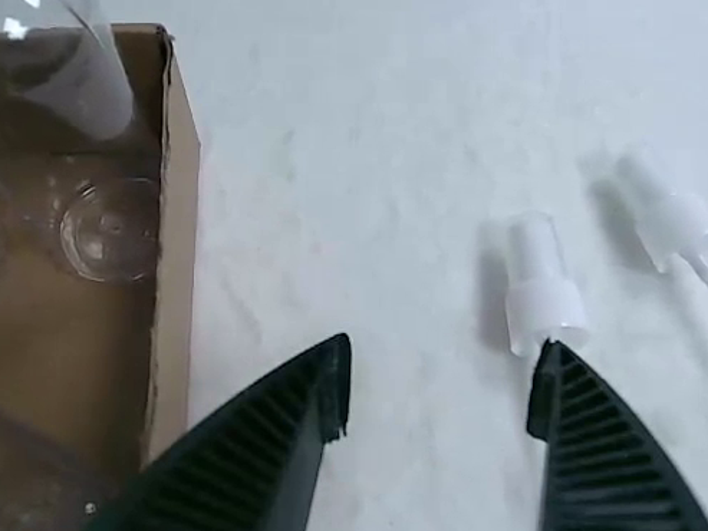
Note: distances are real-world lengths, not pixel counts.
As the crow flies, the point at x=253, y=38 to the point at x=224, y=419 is 19.3 cm.
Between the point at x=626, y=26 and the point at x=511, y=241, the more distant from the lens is the point at x=626, y=26.
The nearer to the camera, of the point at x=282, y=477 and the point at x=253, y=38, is the point at x=282, y=477.
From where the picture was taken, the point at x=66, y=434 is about 18.2 cm away.
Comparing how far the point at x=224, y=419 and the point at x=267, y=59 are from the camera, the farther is the point at x=267, y=59.
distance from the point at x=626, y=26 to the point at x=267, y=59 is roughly 14.8 cm
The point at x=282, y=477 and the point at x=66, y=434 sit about 11.1 cm from each other.
